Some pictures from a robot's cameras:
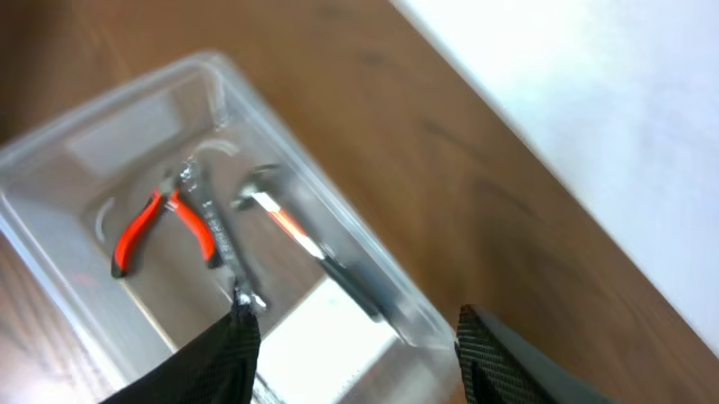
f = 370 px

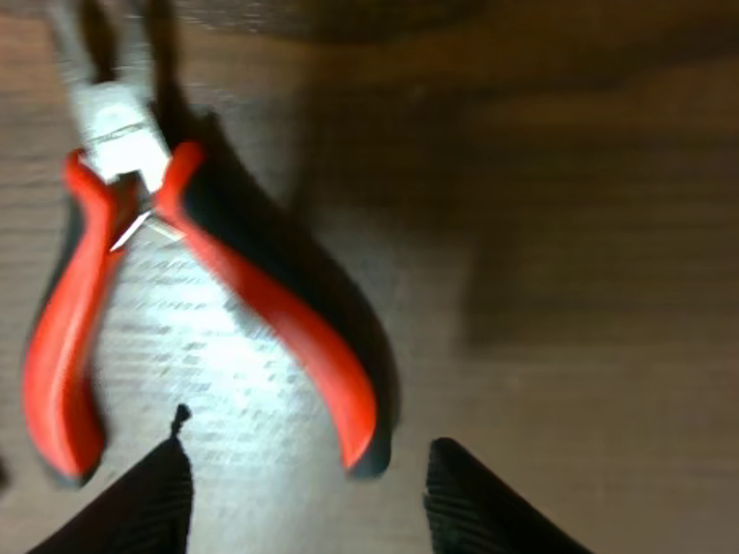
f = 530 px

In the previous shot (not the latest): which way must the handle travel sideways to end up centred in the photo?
Right
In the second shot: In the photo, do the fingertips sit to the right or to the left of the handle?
Right
